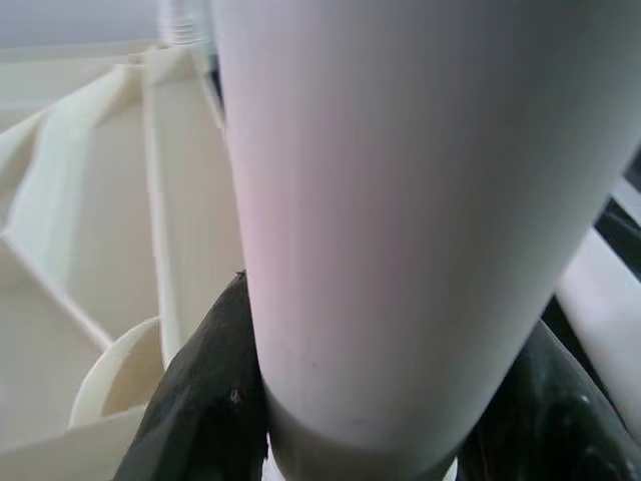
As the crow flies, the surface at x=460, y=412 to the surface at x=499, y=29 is 0.048 m.
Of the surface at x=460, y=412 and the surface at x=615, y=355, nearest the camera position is the surface at x=460, y=412.
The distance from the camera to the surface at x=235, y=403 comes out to 0.057 m.
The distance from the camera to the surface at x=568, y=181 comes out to 0.046 m.
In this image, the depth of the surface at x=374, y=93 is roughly 0.041 m.
